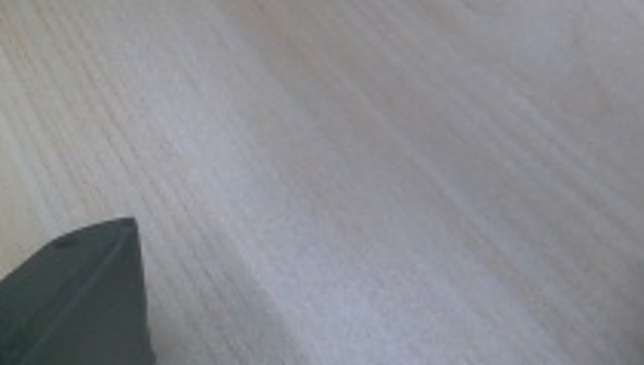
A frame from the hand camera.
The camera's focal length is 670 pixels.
is the camera less than 30 centimeters away from the spot at pixel x=237, y=102
Yes
Depth-wise, which is further back, the spot at pixel x=87, y=127 or the spot at pixel x=130, y=335?
The spot at pixel x=87, y=127
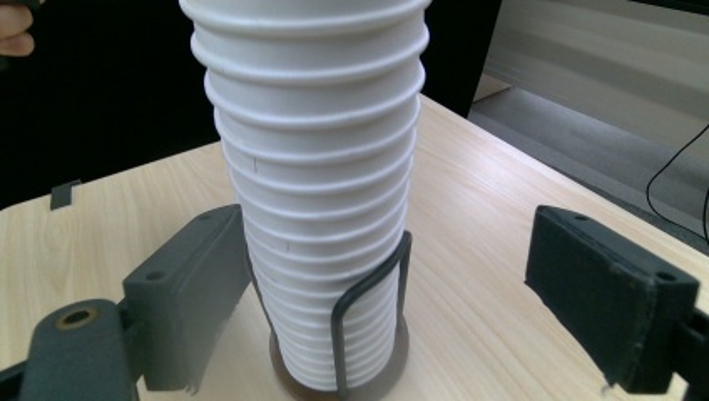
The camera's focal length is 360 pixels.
is the camera less than 200 centimeters away from the spot at pixel x=704, y=189
Yes
Depth-wise, which is further back, the spot at pixel x=678, y=24 or the spot at pixel x=373, y=365?
The spot at pixel x=678, y=24
